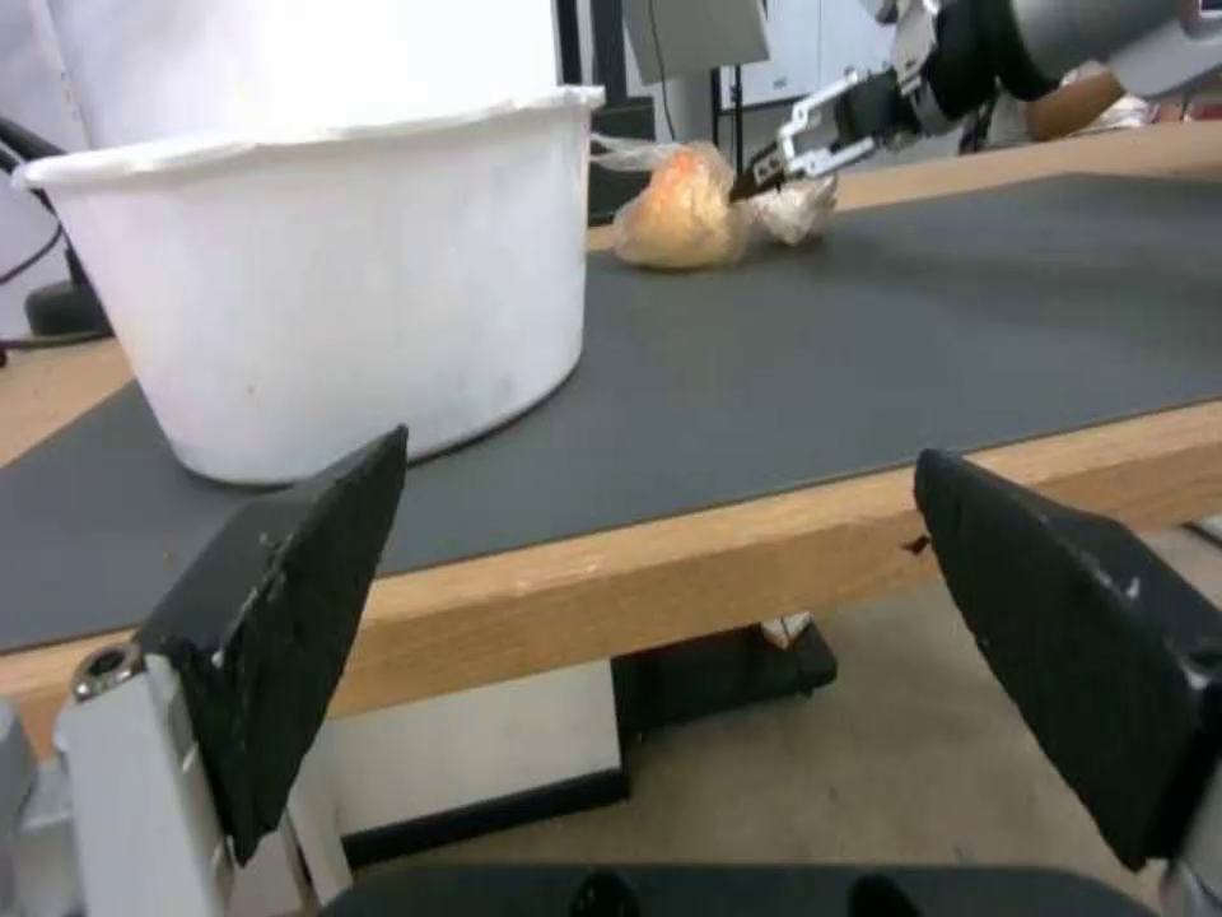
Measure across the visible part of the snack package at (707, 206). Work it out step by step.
True span ≈ 14.9 cm
Opposite edges: (629, 202), (828, 214)
Span in pixels = sqrt((828 - 629)^2 + (214 - 202)^2) = 199 px
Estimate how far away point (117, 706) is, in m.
0.066
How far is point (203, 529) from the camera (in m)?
0.216
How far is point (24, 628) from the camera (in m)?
0.180
